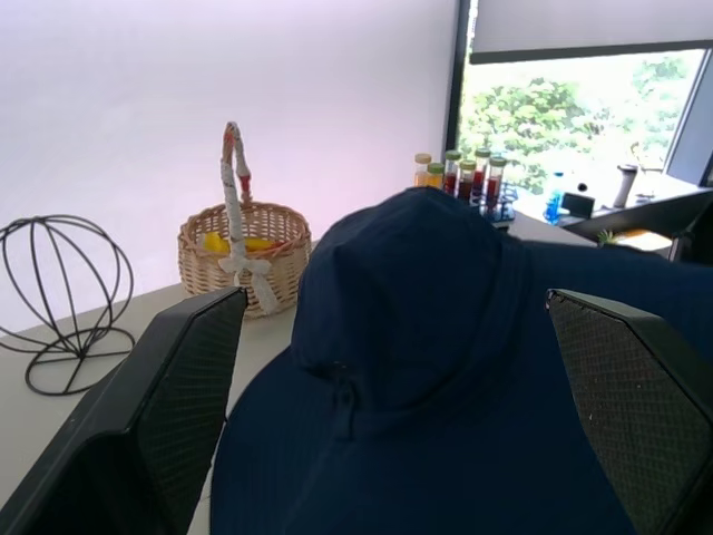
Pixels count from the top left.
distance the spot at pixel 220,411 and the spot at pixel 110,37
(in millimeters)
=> 726 millimeters
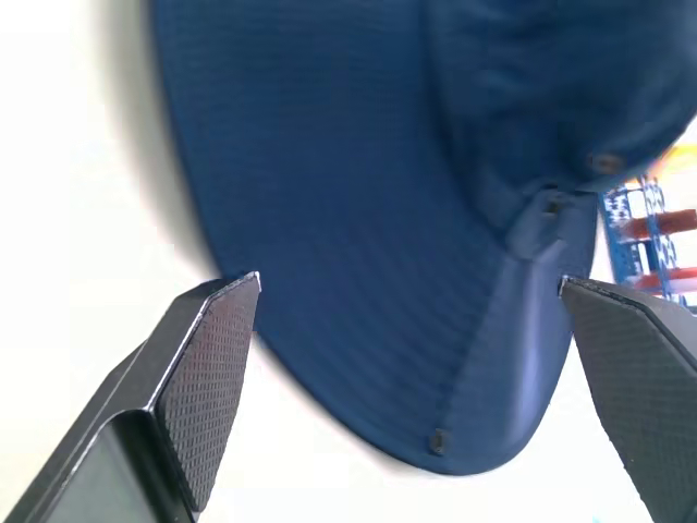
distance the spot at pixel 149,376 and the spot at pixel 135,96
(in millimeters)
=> 90 millimeters
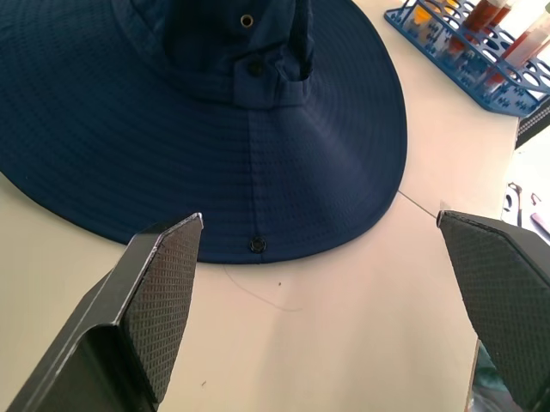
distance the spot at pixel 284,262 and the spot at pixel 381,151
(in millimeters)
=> 137 millimeters
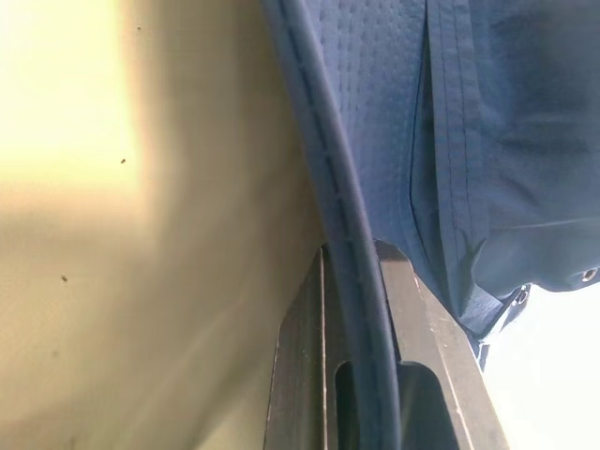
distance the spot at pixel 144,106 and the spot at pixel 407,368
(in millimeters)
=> 67 millimeters
